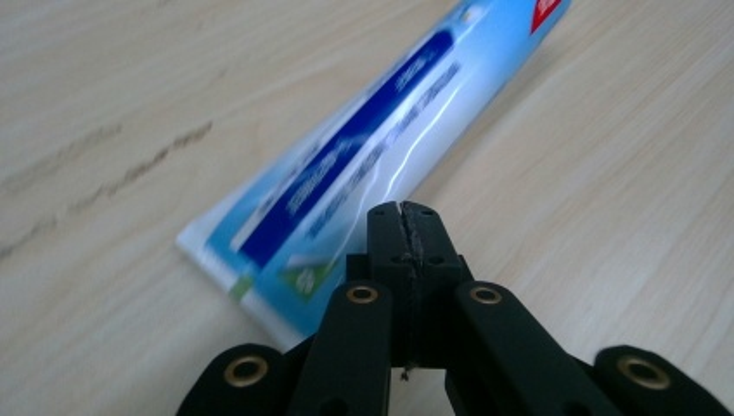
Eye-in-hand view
What's the camera depth reading for the tube at (364, 148)? Answer in a sentence. The camera is 5.6 in from the tube at (364, 148).
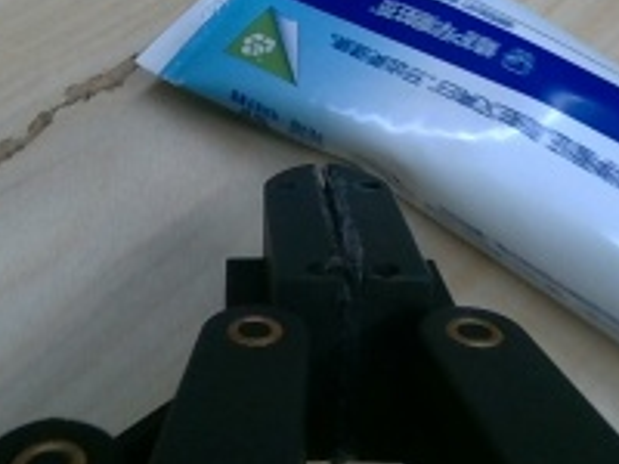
What's the camera depth reading for the spot at (391, 97)? Answer in a sentence. The camera is 4.8 in from the spot at (391, 97).
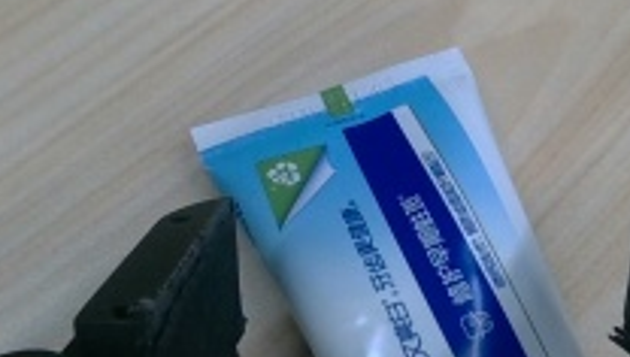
What's the camera depth reading for the spot at (37, 104)? Answer in a sentence. The camera is 5.9 in from the spot at (37, 104).
